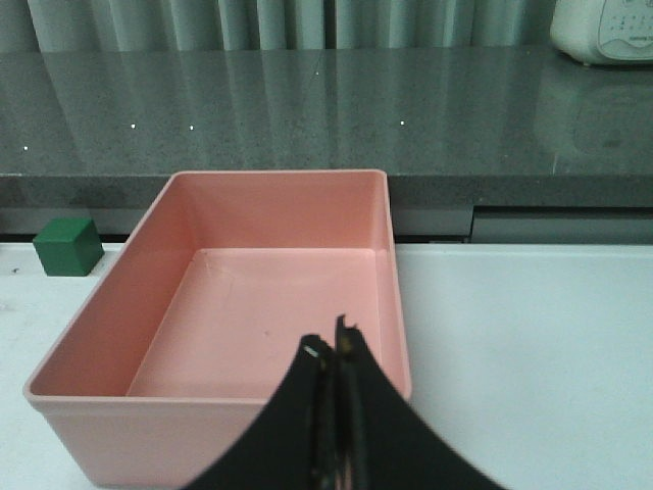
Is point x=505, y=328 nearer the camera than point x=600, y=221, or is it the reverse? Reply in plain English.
Going with point x=505, y=328.

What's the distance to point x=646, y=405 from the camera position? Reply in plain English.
It's 40.6 centimetres away.

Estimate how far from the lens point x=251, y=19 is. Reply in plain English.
Roughly 111.5 centimetres.

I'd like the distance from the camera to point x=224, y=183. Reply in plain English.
Point x=224, y=183 sits about 55.7 centimetres away.

